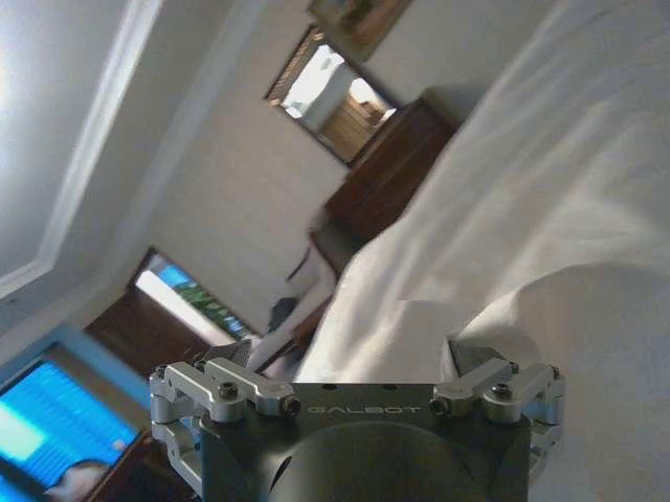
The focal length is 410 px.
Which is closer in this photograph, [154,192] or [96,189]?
[96,189]

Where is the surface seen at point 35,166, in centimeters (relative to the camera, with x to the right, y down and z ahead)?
(-204.9, -61.4, 286.0)

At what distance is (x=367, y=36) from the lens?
3.142 meters

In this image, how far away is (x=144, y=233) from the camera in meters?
4.711

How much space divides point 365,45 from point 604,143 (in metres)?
3.079

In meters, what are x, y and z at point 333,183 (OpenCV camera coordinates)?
(0.048, -0.650, 3.776)

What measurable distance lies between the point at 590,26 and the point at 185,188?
159.34 inches

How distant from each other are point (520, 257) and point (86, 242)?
4.628 metres

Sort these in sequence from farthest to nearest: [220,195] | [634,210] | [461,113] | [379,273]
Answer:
[220,195] > [461,113] > [379,273] > [634,210]

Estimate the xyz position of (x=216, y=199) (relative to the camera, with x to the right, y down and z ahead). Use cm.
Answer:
(-115.0, -56.7, 422.7)

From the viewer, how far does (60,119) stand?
2720mm

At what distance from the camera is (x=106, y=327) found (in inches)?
185.96

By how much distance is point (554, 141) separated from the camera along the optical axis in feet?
1.787

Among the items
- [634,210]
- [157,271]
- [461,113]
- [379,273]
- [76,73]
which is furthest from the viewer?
[157,271]

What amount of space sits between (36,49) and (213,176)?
1.998 m

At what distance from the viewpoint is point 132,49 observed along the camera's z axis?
2.691 m

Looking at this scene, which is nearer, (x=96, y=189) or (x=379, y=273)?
(x=379, y=273)

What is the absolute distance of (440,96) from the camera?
319.7 cm

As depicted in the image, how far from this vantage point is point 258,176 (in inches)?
156.12

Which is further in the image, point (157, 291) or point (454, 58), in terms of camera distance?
point (157, 291)

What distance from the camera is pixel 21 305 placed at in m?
3.981

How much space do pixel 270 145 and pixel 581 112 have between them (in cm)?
343.6

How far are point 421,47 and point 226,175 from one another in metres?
2.115
